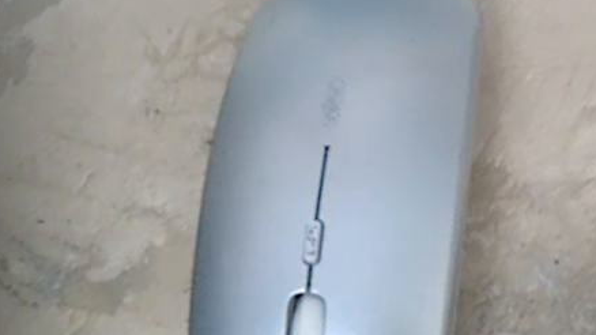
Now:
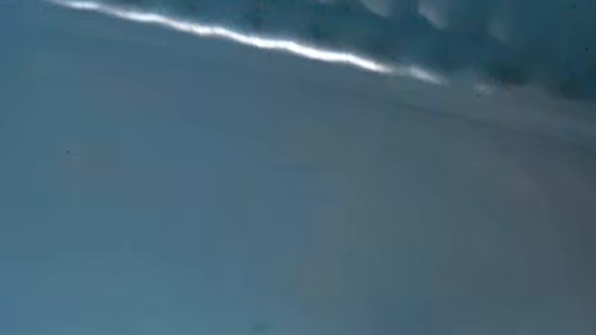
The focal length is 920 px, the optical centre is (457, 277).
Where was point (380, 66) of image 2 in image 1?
out of view
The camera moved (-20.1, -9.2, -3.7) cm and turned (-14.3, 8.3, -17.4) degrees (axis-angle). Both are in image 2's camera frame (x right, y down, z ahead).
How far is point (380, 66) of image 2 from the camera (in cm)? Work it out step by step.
Same point in image 1: out of view, so can't triangulate
Depth by eye ≈ 22.4 cm
